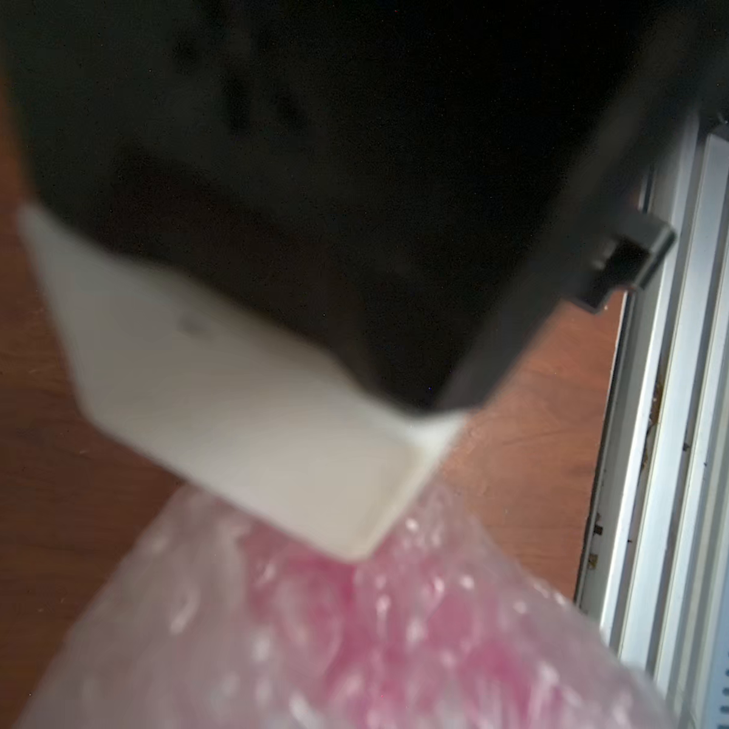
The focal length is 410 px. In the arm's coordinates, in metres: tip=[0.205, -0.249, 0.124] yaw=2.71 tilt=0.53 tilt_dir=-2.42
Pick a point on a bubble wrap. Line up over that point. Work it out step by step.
Bubble wrap: pixel (395, 626)
Spot straight below the gripper: (347, 483)
Offset right in the picture ≈ -0.007 m, ignoring height (the point only appears right of the landing spot because of the viewpoint)
Offset up in the picture ≈ 0.011 m, ignoring height (the point only appears below the landing spot because of the viewpoint)
Picture right, in the arm's axes = (cos(yaw), sin(yaw)) = (cos(2.71), sin(2.71)) = (-0.908, 0.418)
Picture up, in the arm's axes = (-sin(yaw), cos(yaw)) = (-0.418, -0.908)
Move = offset right * picture right + offset up * picture up = -0.007 * (-0.908, 0.418) + 0.011 * (-0.418, -0.908) = (0.002, -0.013) m
Goal = tip + move = (0.205, -0.249) + (0.002, -0.013) = (0.207, -0.262) m
Distance to move = sqrt(0.002^2 + (-0.013)^2) = 0.013 m
Lined up already (within 0.02 m)? 0.013 < 0.02, so yes
